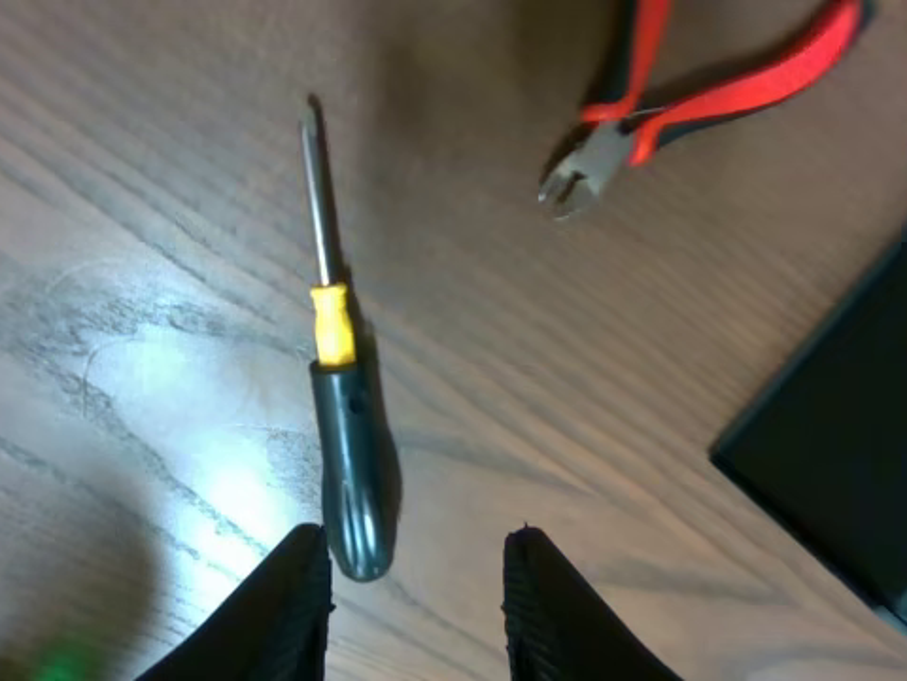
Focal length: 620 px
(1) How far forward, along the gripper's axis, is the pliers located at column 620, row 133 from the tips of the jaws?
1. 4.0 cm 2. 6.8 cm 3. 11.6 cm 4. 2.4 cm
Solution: 3
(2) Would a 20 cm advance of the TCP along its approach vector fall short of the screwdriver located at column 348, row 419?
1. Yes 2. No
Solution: 2
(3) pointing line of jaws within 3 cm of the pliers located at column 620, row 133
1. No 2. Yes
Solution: 1
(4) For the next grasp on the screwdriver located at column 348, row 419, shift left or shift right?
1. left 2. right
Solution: 1
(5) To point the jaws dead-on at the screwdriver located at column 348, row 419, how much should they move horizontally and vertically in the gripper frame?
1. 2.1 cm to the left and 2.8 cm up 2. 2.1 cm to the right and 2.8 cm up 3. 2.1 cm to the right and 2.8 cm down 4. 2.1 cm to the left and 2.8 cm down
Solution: 4
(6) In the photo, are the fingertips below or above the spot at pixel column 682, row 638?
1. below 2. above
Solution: 2
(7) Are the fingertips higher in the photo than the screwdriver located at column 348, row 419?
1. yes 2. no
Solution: 2
